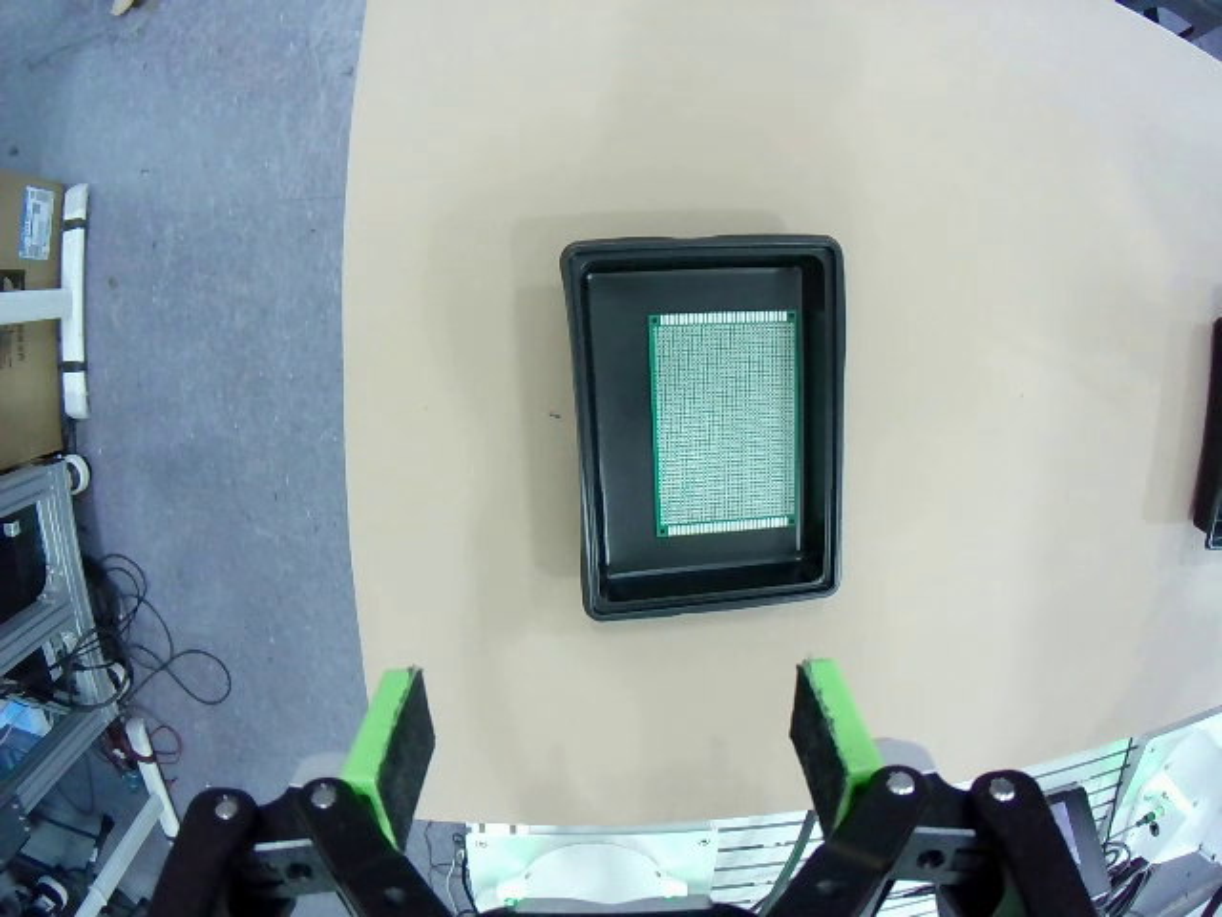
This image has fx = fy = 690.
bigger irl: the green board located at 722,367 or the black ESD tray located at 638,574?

black ESD tray

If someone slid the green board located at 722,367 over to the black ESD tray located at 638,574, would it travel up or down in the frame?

down

